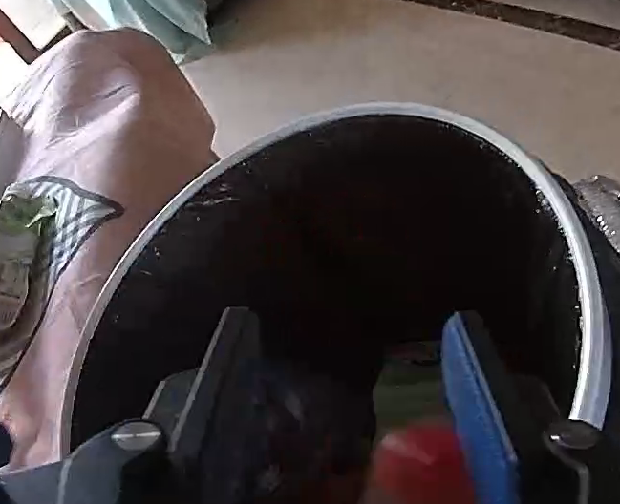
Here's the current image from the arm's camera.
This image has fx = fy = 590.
### Would you say pixel (x=63, y=143) is behind pixel (x=397, y=82), depth-wise, from the camera's view?
No.

### Depth order question: does pixel (x=510, y=36) come after pixel (x=146, y=238) going away from the camera?
Yes.

### How far apart, point to point, are pixel (x=278, y=46) and pixel (x=78, y=255)? Use a full sentence.
Between pixel (x=278, y=46) and pixel (x=78, y=255), the distance is 117.8 cm.

### Where along the depth axis is pixel (x=520, y=130), counting from the camera? Use a full sentence.
The distance from the camera to pixel (x=520, y=130) is 84.3 cm.

### What's the depth to pixel (x=278, y=46)? Use a full sentence.
In this image, the depth of pixel (x=278, y=46) is roughly 137.7 cm.

### Tell me the distance from the camera to pixel (x=78, y=255). Use a full sentence.
Measured from the camera, pixel (x=78, y=255) is 31.3 cm away.

### Pixel (x=63, y=143) is how far from pixel (x=510, y=36)? Use a full sentence.
A straight line from pixel (x=510, y=36) to pixel (x=63, y=143) would be 83.2 cm long.

